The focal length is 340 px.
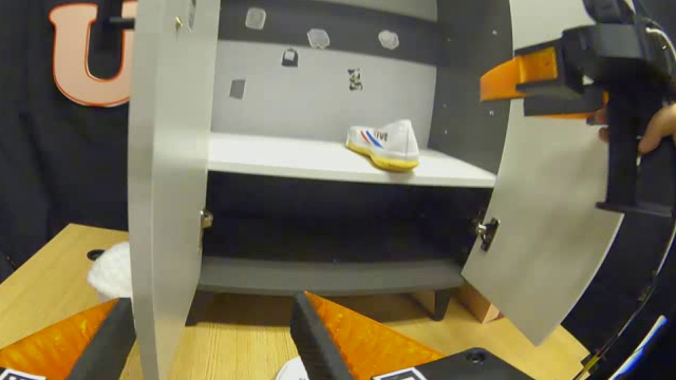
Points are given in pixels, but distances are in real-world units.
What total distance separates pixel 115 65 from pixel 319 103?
527 millimetres

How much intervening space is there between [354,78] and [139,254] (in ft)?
2.061

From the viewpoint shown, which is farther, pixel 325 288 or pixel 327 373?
pixel 325 288

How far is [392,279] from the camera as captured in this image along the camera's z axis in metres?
0.532

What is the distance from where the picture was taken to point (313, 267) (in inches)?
21.00

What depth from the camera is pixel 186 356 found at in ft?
1.370

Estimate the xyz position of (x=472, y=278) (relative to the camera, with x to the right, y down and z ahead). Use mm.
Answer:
(244, 171, 536)

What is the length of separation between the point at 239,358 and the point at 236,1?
0.737 m

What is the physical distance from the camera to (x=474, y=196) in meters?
0.591

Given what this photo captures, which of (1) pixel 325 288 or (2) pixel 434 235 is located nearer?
(1) pixel 325 288

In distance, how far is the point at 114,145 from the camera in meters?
0.731

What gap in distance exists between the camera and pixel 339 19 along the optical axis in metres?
0.636

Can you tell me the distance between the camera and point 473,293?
2.213ft

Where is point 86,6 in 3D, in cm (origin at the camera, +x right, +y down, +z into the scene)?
(-60.2, -53.6, 55.7)

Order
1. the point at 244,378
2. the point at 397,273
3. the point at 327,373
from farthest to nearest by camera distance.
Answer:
the point at 397,273, the point at 244,378, the point at 327,373

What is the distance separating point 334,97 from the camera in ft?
2.286

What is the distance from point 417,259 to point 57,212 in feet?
3.173
